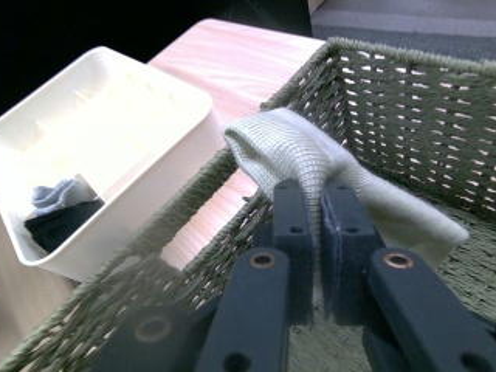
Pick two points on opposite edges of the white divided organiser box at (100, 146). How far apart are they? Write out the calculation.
Real size: about 19.7 cm
Endpoints: (8, 228), (176, 79)
Size in pixels = sqrt((176 - 8)^2 + (228 - 79)^2) = 225 px
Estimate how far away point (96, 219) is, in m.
0.253
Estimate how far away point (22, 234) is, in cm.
28.0
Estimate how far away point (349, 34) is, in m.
1.601
